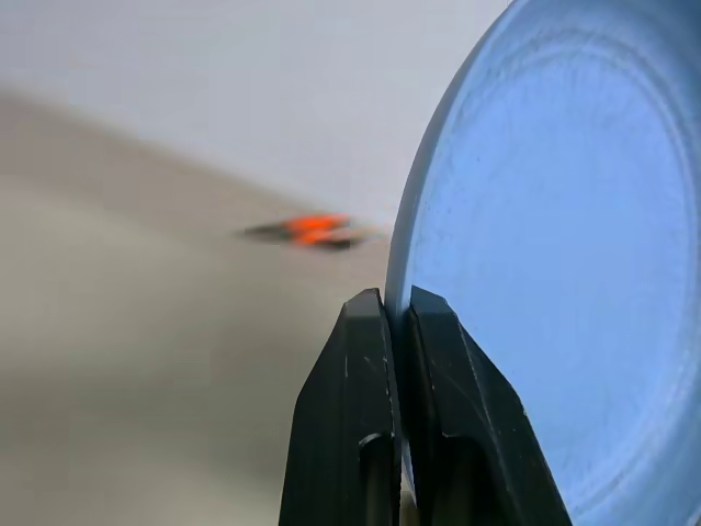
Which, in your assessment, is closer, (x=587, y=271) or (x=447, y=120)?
(x=447, y=120)

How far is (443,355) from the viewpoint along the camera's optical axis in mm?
71

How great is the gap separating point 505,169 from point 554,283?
4.2 cm

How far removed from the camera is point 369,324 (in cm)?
7.8

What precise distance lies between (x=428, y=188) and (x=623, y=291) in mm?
118

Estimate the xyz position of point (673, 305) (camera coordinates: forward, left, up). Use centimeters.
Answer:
(18.4, -13.9, -1.8)

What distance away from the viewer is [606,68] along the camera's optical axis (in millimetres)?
142

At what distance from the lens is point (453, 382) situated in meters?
0.067

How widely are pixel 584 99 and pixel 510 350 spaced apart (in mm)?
85

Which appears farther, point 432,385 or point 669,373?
point 669,373

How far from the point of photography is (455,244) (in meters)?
0.115

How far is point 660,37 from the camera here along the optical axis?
0.150 metres

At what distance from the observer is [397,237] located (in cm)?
8.7

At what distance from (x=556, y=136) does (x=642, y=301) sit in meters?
0.084

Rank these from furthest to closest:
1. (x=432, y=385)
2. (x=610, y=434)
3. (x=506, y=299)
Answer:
(x=610, y=434), (x=506, y=299), (x=432, y=385)

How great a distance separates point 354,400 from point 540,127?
0.106 meters

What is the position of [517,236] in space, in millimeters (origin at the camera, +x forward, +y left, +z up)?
(128, -49, 8)

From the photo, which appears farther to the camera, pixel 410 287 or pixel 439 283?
pixel 439 283

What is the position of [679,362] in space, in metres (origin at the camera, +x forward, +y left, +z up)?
(0.189, -0.145, -0.044)

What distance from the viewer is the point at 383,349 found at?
0.237ft

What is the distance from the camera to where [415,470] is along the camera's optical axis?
0.072 metres

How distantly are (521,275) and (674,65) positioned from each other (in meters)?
0.105

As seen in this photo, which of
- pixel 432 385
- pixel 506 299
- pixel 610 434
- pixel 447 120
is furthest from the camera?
pixel 610 434
